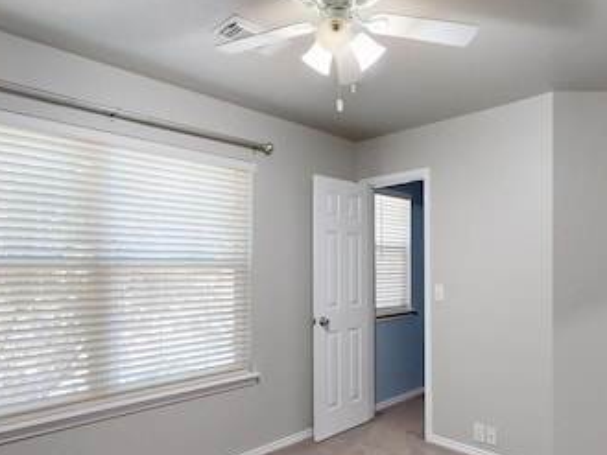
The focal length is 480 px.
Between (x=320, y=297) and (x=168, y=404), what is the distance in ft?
4.26

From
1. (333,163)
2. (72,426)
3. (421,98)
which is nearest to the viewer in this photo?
(72,426)

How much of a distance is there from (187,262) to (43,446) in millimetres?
1194

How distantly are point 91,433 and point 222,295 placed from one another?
1.06 metres

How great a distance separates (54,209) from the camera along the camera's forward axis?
8.50ft

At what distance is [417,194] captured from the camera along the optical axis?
5096 millimetres

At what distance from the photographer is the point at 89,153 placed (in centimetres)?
273

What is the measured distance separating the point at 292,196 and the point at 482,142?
4.66 ft

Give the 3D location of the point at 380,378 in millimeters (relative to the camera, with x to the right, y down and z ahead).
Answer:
(757, 1446, 4420)

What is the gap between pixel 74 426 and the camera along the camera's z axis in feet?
8.36

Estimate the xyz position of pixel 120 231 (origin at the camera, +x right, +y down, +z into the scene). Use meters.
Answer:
(-0.98, 0.03, 2.81)

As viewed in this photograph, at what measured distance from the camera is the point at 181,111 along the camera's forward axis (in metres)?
3.10

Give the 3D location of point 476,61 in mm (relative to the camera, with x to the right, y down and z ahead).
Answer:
(929, -871, 2504)

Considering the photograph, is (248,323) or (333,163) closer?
(248,323)

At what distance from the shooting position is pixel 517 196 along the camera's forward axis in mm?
3024

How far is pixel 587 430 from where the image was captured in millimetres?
2689

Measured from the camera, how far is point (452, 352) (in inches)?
131

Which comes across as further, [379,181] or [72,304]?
[379,181]

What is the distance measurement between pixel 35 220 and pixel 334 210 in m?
2.01

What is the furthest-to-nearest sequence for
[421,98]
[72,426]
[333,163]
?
[333,163] → [421,98] → [72,426]

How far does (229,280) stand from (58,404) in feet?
3.87

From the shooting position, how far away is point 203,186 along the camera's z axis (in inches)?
125

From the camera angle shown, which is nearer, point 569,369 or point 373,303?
point 569,369
